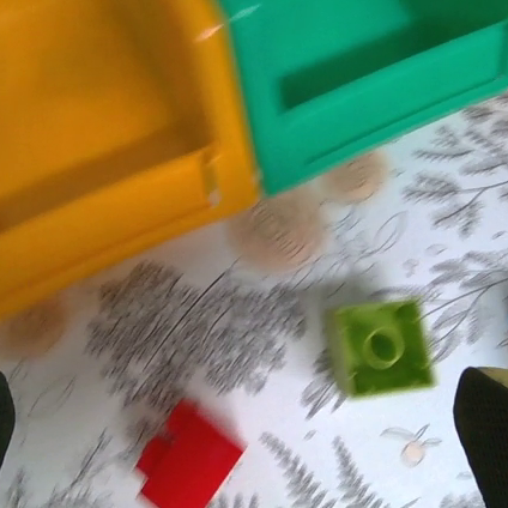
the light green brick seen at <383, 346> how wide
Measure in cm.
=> Maybe 3.6 centimetres.
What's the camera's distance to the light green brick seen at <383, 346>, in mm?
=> 168 millimetres or so.
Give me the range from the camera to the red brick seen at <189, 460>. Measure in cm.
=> Roughly 14.9 centimetres.
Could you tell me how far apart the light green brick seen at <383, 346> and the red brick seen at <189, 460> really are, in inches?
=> Looks like 3.1 inches.
